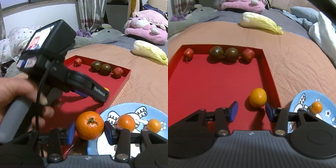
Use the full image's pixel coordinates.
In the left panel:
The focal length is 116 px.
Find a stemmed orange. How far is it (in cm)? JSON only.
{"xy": [89, 127], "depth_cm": 12.6}
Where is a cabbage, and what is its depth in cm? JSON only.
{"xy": [150, 52], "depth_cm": 46.6}
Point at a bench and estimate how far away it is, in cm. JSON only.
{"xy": [156, 87], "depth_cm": 32.7}
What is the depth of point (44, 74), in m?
0.12
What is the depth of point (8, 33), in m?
0.84
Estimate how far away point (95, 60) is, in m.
0.42
